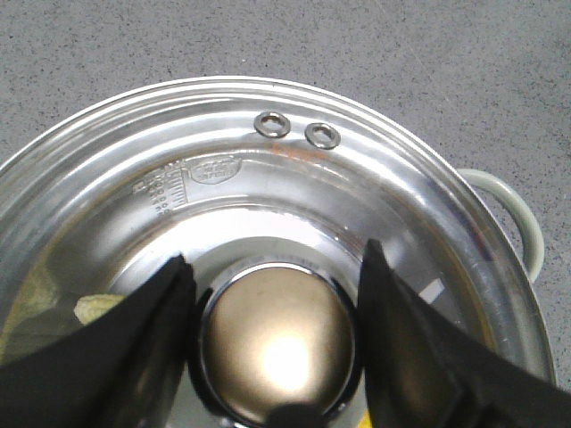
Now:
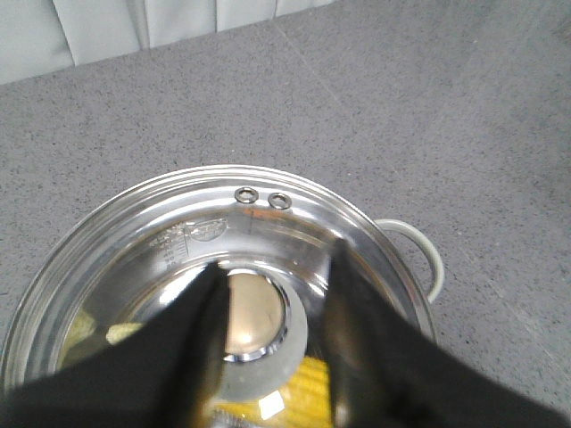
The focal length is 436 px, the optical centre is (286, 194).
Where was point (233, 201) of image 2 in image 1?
[252, 132]
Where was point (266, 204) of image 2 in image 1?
[302, 140]
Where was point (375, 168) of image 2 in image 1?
[421, 93]
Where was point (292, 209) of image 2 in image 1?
[340, 148]
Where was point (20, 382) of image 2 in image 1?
out of view
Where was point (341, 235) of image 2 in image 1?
[408, 191]
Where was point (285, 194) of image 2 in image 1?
[330, 126]
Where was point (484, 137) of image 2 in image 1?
[554, 61]
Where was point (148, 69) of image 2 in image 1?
out of view
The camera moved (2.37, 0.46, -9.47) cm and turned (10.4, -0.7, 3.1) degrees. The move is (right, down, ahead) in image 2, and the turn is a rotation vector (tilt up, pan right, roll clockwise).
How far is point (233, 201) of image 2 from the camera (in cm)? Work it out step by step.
Same point in image 1: (252, 132)
Lens distortion: small
Without the rotation = (252, 132) rotated by (-10.4, 0.7, -3.1) degrees = (257, 213)
Parallax in x = 257 - 233 = 24 px
Pixels from centre = 257 - 286 = -29 px
Depth = (focal length · move right - pixels from centre · move ahead) / parallax = (436 · 2.37 - (-29) · (-9.47)) / 24 = (1033.32 - 274.63) / 24 = 758.69 / 24 = 31.6 cm
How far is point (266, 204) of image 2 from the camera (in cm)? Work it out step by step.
Same point in image 1: (302, 140)
Lens distortion: small
Without the rotation = (302, 140) rotated by (-10.4, 0.7, -3.1) degrees = (306, 218)
Parallax in x = 306 - 266 = 40 px
Pixels from centre = 306 - 286 = 20 px
Depth = (focal length · move right - pixels from centre · move ahead) / parallax = (436 · 2.37 - 20 · (-9.47)) / 40 = (1033.32 - (-189.4)) / 40 = 1222.72 / 40 = 30.6 cm
